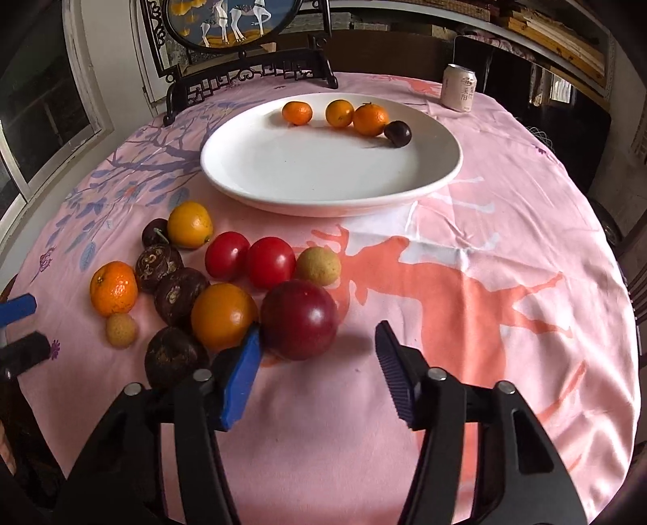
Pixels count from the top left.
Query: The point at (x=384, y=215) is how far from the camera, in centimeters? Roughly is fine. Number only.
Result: 18
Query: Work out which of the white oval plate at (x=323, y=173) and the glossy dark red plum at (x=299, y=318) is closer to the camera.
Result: glossy dark red plum
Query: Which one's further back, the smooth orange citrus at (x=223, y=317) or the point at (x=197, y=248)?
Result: point at (x=197, y=248)
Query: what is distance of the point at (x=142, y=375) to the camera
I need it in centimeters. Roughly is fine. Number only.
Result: 12
